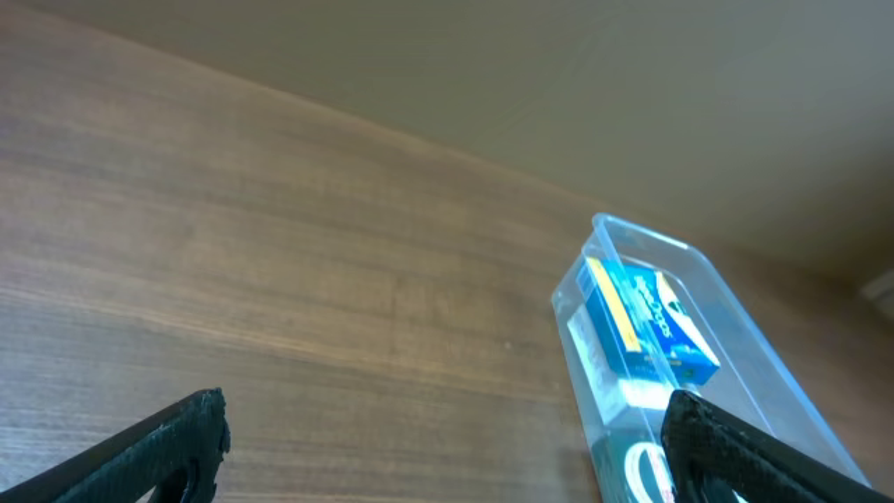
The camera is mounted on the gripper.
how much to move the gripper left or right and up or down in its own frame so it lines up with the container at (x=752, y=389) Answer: You'd move 9.5 inches right and 7.1 inches down.
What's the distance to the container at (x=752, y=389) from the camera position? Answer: Close to 14.0 inches.
